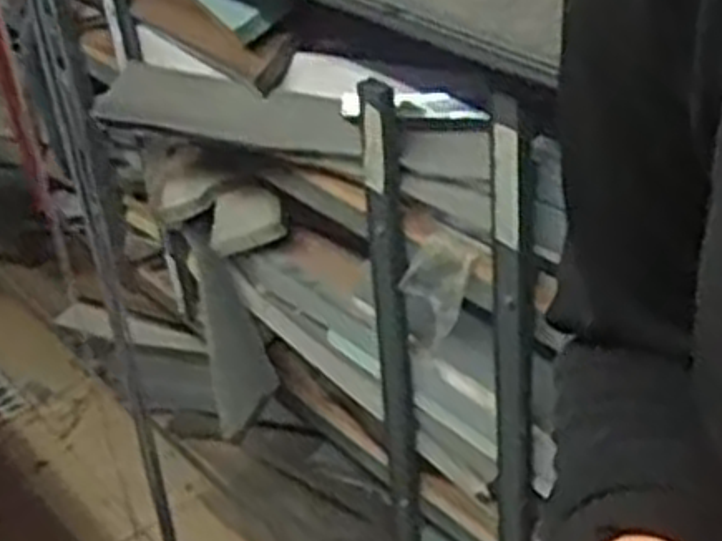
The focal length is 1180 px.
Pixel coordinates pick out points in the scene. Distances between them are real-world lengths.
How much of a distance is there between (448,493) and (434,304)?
0.911 feet

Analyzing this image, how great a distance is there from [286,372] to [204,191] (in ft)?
0.747

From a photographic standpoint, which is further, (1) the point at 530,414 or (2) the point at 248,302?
(2) the point at 248,302

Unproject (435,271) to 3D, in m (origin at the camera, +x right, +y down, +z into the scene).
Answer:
(0.064, 0.001, 1.010)

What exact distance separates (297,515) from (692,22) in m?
1.379

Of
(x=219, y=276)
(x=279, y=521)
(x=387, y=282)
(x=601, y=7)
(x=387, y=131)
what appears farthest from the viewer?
(x=279, y=521)

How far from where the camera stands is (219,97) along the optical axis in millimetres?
1284

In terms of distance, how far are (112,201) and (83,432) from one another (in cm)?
61.7

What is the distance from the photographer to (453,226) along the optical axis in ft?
3.208

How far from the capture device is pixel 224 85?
4.221 ft

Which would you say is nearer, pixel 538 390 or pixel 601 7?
pixel 601 7

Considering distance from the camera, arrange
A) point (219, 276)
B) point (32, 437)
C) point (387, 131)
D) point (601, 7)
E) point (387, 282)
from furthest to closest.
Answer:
point (32, 437) > point (219, 276) > point (387, 282) > point (387, 131) > point (601, 7)

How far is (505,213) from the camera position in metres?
0.870

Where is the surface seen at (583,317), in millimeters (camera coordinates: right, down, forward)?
(75, 16, 398)

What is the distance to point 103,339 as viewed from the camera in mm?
1914

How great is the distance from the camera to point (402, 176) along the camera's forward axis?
990 mm

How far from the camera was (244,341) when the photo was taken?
1310mm

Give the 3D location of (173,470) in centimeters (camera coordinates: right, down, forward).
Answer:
(-30.3, 32.4, 191.8)

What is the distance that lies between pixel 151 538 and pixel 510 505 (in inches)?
37.02

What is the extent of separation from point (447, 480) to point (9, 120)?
97.0 cm

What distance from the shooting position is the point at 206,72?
1.267 m

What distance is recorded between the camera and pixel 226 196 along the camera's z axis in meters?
1.305
